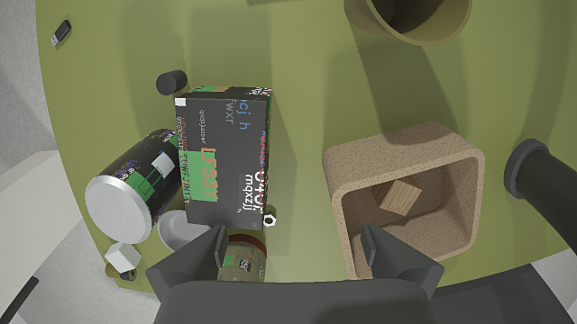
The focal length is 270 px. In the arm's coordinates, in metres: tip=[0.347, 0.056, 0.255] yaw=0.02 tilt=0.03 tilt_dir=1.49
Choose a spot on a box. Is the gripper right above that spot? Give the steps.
Box: pixel (224, 154)
Where the gripper would land: (292, 132)
Error right in the picture: about -0.057 m
Error up in the picture: about 0.004 m
Picture right, in the arm's axes = (cos(yaw), sin(yaw)) = (cos(0.02), sin(0.02)) = (1.000, 0.020)
Picture up, in the arm's axes = (-sin(yaw), cos(yaw)) = (-0.020, 1.000)
Move = error right * picture right + error up * picture up = -0.057 * (1.000, 0.020) + 0.004 * (-0.020, 1.000) = (-0.057, 0.003) m
Goal = tip + move = (0.347, 0.056) + (-0.057, 0.003) = (0.290, 0.059) m
Length of the move = sqrt((-0.057)^2 + 0.003^2) = 0.057 m
Lined up (within 0.02 m)? 0.057 >= 0.02, so no
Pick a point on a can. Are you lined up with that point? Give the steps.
Can: pixel (136, 188)
Where the gripper would land: (292, 132)
Error right in the picture: about -0.116 m
Error up in the picture: about -0.001 m
Picture right, in the arm's axes = (cos(yaw), sin(yaw)) = (cos(0.02), sin(0.02)) = (1.000, 0.020)
Picture up, in the arm's axes = (-sin(yaw), cos(yaw)) = (-0.020, 1.000)
Move = error right * picture right + error up * picture up = -0.116 * (1.000, 0.020) + (-0.001) * (-0.020, 1.000) = (-0.116, -0.003) m
Goal = tip + move = (0.347, 0.056) + (-0.116, -0.003) = (0.231, 0.053) m
Length of the move = sqrt((-0.116)^2 + (-0.003)^2) = 0.116 m
Lined up (within 0.02 m)? 0.116 >= 0.02, so no
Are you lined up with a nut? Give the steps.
Nut: pixel (270, 221)
Where the gripper would land: (292, 132)
Error right in the picture: about -0.029 m
Error up in the picture: about -0.110 m
Picture right, in the arm's axes = (cos(yaw), sin(yaw)) = (cos(0.02), sin(0.02)) = (1.000, 0.020)
Picture up, in the arm's axes = (-sin(yaw), cos(yaw)) = (-0.020, 1.000)
Move = error right * picture right + error up * picture up = -0.029 * (1.000, 0.020) + (-0.110) * (-0.020, 1.000) = (-0.027, -0.111) m
Goal = tip + move = (0.347, 0.056) + (-0.027, -0.111) = (0.320, -0.055) m
Length of the move = sqrt((-0.027)^2 + (-0.111)^2) = 0.114 m
Lined up (within 0.02 m)? 0.114 >= 0.02, so no
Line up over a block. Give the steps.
Block: pixel (397, 194)
Where the gripper would land: (292, 132)
Error right in the picture: about 0.108 m
Error up in the picture: about -0.054 m
Picture right, in the arm's axes = (cos(yaw), sin(yaw)) = (cos(0.02), sin(0.02)) = (1.000, 0.020)
Picture up, in the arm's axes = (-sin(yaw), cos(yaw)) = (-0.020, 1.000)
Move = error right * picture right + error up * picture up = 0.108 * (1.000, 0.020) + (-0.054) * (-0.020, 1.000) = (0.109, -0.052) m
Goal = tip + move = (0.347, 0.056) + (0.109, -0.052) = (0.456, 0.004) m
Length of the move = sqrt(0.109^2 + (-0.052)^2) = 0.121 m
Lined up before the move (within 0.02 m)? 0.121 >= 0.02, so no
